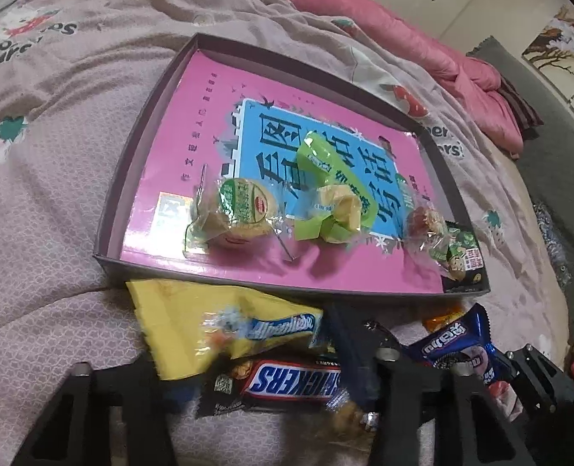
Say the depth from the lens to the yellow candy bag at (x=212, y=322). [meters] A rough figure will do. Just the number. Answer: 0.08
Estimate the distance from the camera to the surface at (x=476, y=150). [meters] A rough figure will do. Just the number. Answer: 0.43
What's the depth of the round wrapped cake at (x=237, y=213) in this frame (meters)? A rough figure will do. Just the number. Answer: 0.12
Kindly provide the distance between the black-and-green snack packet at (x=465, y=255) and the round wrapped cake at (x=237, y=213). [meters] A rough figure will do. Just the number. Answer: 0.21
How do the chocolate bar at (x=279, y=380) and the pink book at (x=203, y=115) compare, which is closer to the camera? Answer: chocolate bar
